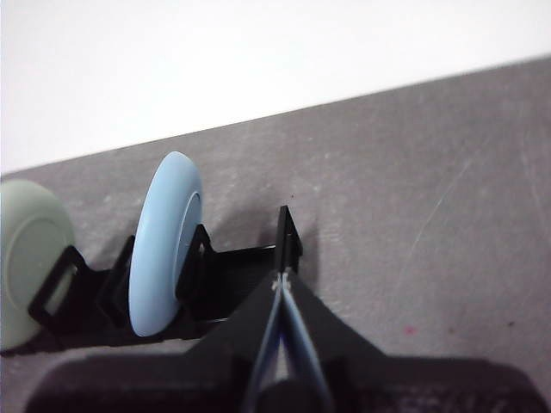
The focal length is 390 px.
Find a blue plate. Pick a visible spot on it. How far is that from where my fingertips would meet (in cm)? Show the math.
Where the fingertips would meet: pixel (281, 280), depth ≈ 13.4 cm
Blue plate: pixel (164, 242), depth ≈ 34.4 cm
Ahead = object depth - fingertip depth = 34.4 - 13.4 = 21.0 cm
Right of the fingertips ≈ -10.5 cm
Down from the fingertips ≈ 0.7 cm
Total distance = sqrt(ahead^2 + right^2 + down^2) = sqrt(21.0^2 + (-10.5)^2 + 0.7^2) = 23.5 cm
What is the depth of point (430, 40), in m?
0.713
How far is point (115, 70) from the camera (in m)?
0.790
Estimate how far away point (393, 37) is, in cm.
71.4
